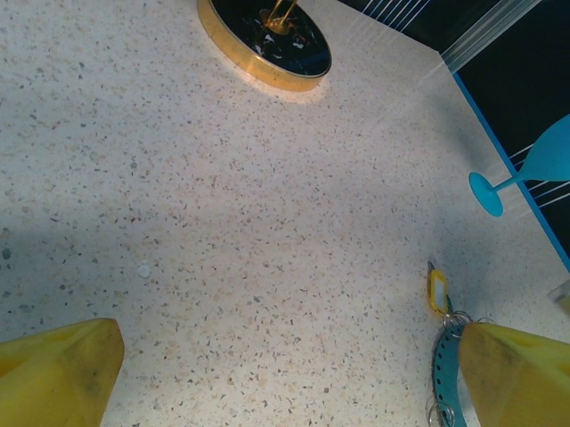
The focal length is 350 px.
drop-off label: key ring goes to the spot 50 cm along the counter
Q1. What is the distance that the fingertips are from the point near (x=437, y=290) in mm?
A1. 288mm.

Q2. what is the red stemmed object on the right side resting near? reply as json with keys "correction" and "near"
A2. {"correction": "the stemmed object is blue, not red", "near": "the blue edge of the counter"}

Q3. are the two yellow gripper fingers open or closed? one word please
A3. open

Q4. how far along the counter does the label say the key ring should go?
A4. 50 cm along

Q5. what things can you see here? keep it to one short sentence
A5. a speckled countertop with a round gold-rimmed black base, a blue stemmed object, a teal band with metal rings and a yellow tag, and two yellow gripper fingers.

